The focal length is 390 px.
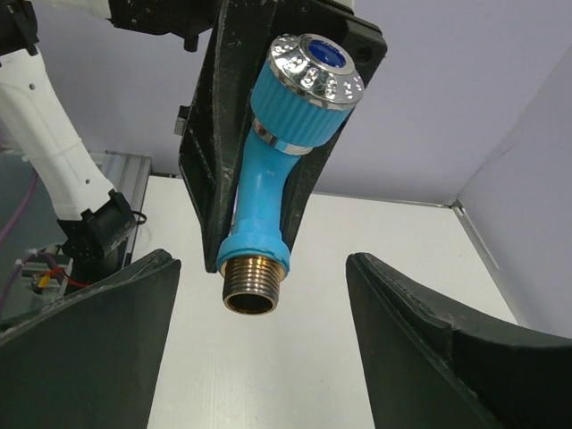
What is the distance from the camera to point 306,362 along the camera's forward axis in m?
0.57

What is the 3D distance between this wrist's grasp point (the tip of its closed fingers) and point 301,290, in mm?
523

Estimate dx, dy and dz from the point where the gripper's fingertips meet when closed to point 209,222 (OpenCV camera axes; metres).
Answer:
(-0.026, -0.014, 0.027)

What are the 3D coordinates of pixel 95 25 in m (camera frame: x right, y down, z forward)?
(-0.307, -0.304, 0.599)

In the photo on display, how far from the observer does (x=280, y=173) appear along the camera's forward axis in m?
0.16

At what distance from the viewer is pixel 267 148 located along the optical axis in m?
0.16

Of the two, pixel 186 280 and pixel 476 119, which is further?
pixel 476 119

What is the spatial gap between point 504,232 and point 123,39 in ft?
2.73

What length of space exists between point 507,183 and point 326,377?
58.6 centimetres

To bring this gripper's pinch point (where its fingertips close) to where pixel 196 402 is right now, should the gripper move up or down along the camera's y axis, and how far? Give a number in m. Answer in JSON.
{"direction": "down", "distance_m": 0.225}

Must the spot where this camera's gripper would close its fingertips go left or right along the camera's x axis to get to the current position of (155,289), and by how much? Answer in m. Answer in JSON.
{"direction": "left", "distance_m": 0.031}

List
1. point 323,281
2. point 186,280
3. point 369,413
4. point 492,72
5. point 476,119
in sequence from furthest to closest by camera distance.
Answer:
point 476,119, point 492,72, point 323,281, point 186,280, point 369,413

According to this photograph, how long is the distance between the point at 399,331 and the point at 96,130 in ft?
2.56

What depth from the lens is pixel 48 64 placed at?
635 millimetres

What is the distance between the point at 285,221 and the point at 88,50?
2.054ft

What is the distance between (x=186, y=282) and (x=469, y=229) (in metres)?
0.66

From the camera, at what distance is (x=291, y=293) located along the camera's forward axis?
0.65m

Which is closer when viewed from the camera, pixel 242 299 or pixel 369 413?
pixel 242 299

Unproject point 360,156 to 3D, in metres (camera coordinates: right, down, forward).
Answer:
(0.164, -0.127, 0.861)

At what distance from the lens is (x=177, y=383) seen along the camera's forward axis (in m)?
0.50

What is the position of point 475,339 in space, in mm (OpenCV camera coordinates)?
(32, 21, 67)

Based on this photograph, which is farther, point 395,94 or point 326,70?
point 395,94

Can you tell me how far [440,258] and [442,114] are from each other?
0.971 feet

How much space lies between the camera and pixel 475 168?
0.92 metres

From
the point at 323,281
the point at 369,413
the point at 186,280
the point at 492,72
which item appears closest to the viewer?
the point at 369,413

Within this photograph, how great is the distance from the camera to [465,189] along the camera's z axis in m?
0.97

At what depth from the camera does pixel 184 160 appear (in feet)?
0.68
